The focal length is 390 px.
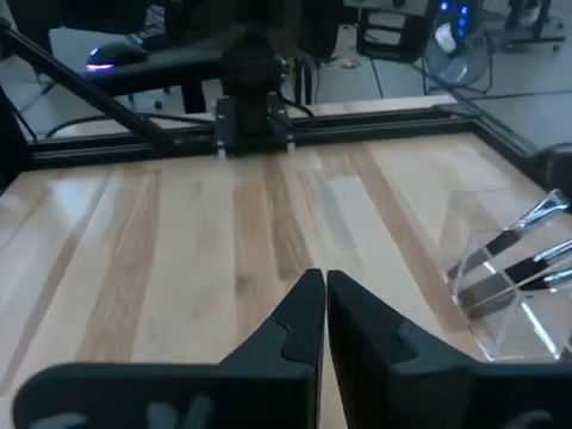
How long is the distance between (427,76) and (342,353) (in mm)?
3567

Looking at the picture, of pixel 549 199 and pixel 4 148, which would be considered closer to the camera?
pixel 549 199

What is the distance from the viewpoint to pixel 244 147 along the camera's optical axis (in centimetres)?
59.0

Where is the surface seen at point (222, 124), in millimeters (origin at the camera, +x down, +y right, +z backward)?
(-139, -99, -602)

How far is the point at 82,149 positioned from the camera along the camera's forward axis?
0.589 metres

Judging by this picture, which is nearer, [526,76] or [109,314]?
[109,314]

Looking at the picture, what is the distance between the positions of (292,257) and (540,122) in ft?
9.371

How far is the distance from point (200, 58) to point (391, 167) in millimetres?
478

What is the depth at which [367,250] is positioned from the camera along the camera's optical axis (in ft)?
1.348

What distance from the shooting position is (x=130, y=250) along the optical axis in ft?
1.383

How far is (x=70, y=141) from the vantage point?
2.002 feet

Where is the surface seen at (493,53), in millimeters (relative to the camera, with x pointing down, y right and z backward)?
(-1552, 1997, -3713)

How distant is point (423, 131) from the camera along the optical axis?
2.067 ft

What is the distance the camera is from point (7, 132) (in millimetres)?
538

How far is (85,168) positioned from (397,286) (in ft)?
1.567

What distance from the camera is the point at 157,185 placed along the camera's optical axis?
0.533 meters

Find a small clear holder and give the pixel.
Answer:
(502, 292)

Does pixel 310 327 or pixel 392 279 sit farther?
pixel 392 279
